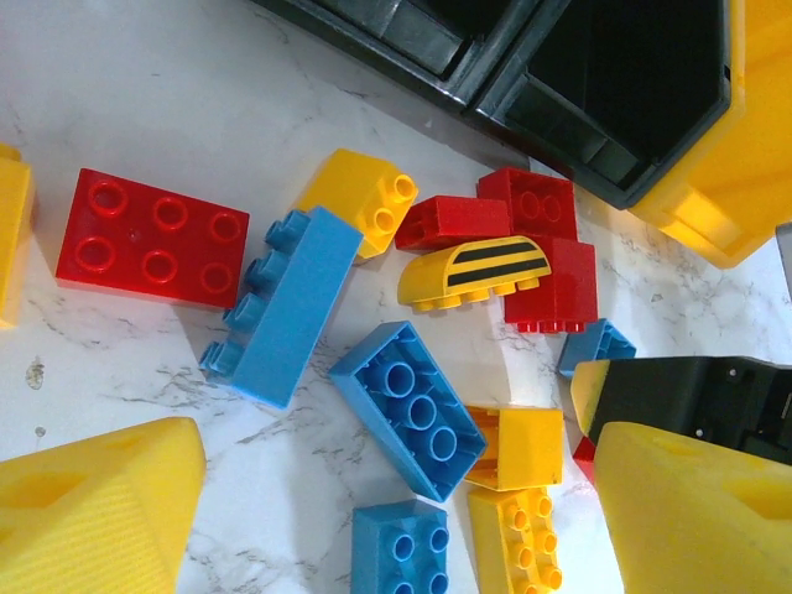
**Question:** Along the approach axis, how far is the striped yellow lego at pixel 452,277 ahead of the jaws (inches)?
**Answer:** 3.8 inches

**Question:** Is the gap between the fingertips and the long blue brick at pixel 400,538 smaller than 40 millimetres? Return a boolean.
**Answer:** False

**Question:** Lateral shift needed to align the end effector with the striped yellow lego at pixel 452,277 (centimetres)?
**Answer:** Right 1.9 centimetres

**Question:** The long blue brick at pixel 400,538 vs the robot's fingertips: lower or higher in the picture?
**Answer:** Lower

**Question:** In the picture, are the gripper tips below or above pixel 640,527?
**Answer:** Above

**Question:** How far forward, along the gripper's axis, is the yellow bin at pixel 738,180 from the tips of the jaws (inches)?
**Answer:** 10.1 inches

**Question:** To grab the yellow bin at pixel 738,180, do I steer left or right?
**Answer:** Right

